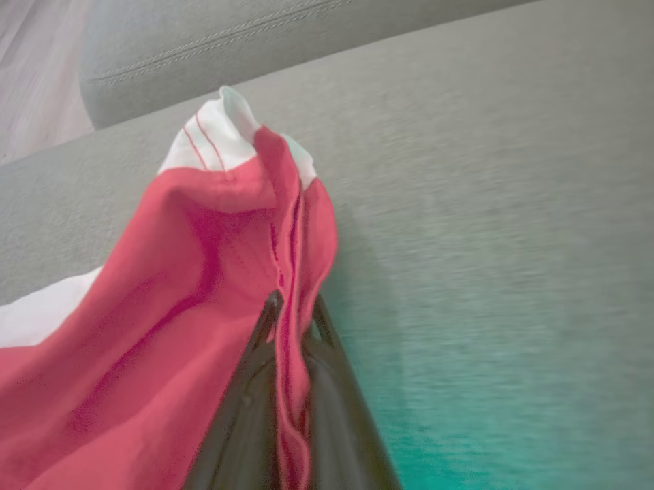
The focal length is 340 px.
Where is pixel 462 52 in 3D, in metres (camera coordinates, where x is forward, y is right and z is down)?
(0.175, 0.065, -0.093)

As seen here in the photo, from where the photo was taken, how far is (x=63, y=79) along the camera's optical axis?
3.437 ft

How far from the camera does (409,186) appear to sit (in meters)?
0.138

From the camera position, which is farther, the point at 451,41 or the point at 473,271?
the point at 451,41

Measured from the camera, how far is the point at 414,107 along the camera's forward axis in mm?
161

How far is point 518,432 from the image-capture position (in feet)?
0.308

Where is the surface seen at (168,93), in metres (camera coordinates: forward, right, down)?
(0.330, -0.159, -0.152)

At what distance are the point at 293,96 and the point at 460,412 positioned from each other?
16.3 centimetres

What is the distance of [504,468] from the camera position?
0.091 metres

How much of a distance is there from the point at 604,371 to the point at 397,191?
0.283ft

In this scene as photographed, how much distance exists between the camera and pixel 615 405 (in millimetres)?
93

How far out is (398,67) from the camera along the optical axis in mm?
179

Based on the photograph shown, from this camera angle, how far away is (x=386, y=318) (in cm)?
11.4

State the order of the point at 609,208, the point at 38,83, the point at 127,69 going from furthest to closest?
1. the point at 38,83
2. the point at 127,69
3. the point at 609,208

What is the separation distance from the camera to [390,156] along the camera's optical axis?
0.148m

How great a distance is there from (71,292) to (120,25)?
1.091 feet

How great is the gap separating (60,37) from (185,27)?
136.9cm

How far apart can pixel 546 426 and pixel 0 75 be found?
190.2 cm

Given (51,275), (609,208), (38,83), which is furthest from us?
(38,83)

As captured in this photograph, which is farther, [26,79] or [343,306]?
[26,79]

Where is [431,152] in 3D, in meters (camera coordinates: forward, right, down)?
(0.145, 0.042, -0.037)

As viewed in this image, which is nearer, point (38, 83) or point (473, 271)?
point (473, 271)

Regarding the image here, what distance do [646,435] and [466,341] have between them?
0.049 meters
